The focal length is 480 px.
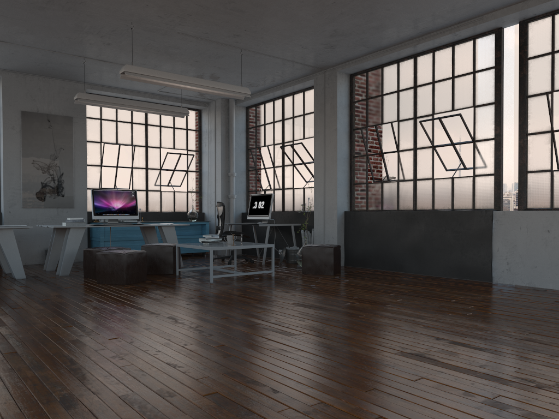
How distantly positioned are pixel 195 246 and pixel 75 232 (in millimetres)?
1891

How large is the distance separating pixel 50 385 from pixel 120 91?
785cm

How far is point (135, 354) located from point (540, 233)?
4719 millimetres

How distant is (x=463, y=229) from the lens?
630cm

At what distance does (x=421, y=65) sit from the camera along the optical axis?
695 cm

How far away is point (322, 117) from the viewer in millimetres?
8120

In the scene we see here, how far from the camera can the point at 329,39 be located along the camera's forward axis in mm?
6667

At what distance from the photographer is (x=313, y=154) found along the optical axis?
40.4 metres

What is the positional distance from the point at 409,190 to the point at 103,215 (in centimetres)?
466

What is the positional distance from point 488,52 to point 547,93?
107 cm

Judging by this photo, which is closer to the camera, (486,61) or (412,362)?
(412,362)

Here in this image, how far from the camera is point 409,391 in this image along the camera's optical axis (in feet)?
7.59

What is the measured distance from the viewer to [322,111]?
811cm

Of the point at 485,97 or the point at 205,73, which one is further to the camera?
the point at 205,73

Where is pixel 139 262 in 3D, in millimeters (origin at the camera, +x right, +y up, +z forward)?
(-1756, -498, 6067)

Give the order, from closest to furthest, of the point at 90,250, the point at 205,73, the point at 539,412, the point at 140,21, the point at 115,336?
1. the point at 539,412
2. the point at 115,336
3. the point at 140,21
4. the point at 90,250
5. the point at 205,73

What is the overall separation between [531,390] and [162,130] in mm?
9057

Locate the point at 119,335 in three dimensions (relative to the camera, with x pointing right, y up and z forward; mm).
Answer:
(-1122, -793, 3399)

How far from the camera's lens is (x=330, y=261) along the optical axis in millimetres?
6761

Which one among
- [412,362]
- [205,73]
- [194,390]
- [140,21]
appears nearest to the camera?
[194,390]

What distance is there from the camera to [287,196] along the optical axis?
9383mm

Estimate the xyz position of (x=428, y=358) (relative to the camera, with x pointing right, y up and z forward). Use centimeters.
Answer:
(88, -80, 285)

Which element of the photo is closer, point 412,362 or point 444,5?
point 412,362
